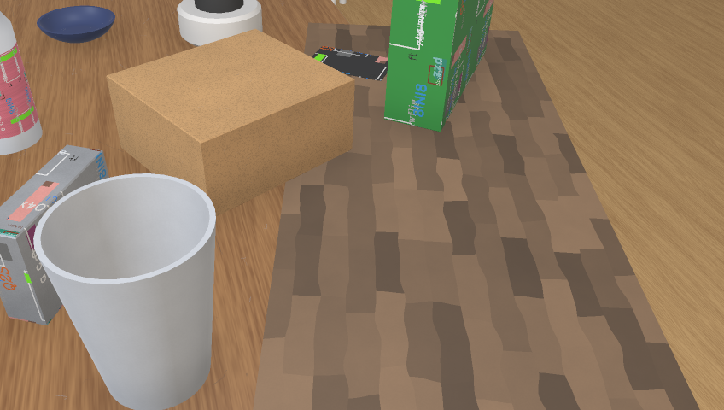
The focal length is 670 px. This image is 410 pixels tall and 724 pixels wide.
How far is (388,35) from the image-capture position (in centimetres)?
77.4

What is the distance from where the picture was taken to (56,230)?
32.7 centimetres

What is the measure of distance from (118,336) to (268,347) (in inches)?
4.25

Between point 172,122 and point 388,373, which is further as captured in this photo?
point 172,122

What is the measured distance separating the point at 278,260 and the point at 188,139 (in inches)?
4.13

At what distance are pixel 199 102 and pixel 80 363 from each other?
0.672ft

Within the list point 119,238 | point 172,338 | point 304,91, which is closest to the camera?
point 172,338

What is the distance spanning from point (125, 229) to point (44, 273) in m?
0.073

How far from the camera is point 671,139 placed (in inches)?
78.89

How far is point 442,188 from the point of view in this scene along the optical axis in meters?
0.538

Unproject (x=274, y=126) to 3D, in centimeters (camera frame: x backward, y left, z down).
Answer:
(-49.6, 6.5, -5.8)

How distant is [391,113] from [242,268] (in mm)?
231

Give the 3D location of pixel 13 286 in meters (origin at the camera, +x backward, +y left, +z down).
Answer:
(-0.390, 0.204, 0.048)

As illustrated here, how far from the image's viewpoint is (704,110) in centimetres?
215.9

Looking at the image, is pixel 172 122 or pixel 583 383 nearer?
pixel 583 383

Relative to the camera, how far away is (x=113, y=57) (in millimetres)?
699

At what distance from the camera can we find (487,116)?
0.634m

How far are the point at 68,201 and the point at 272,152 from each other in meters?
0.195

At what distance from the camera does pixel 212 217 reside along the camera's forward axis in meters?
0.326

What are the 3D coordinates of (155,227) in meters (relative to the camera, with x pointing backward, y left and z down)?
(-0.366, 0.113, 0.012)

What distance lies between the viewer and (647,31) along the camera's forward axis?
266.8 centimetres

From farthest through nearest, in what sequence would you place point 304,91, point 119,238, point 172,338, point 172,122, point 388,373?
point 304,91, point 172,122, point 388,373, point 119,238, point 172,338
